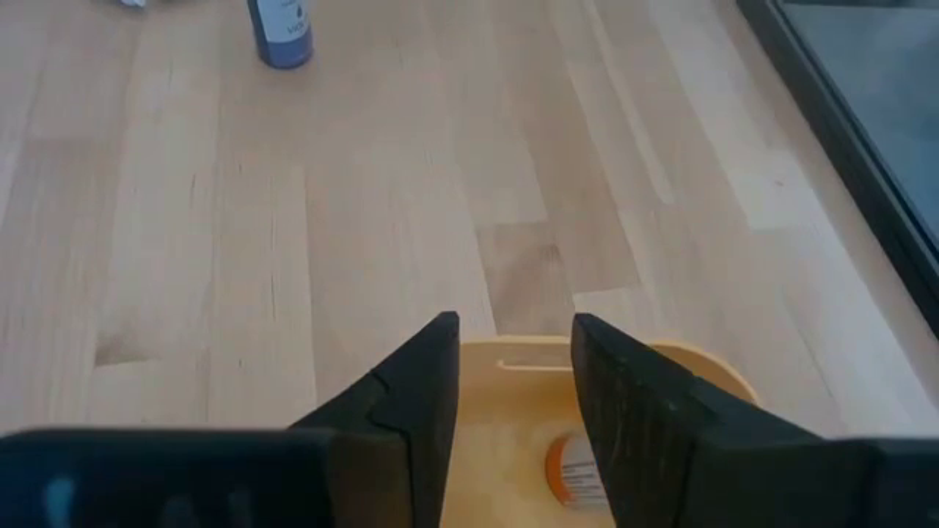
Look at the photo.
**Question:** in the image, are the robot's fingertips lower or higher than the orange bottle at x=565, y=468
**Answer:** higher

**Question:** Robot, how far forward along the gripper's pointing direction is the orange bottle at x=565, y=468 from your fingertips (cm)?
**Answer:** 7.4 cm

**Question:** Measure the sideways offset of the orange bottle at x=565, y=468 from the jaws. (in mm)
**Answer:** 33 mm right

